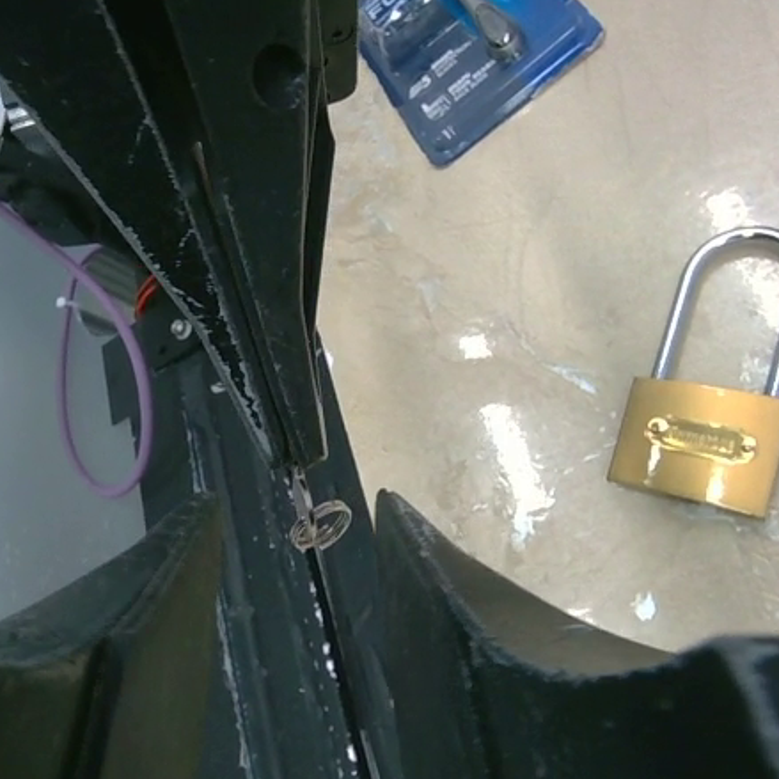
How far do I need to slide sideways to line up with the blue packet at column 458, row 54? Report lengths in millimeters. right 89 millimeters
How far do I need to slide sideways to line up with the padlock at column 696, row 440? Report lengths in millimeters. right 152 millimeters
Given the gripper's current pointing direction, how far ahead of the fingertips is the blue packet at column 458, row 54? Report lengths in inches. 12.7 inches
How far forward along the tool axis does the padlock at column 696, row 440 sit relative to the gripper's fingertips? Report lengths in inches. 3.2 inches
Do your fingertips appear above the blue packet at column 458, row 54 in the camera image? no
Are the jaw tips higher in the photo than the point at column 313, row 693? yes
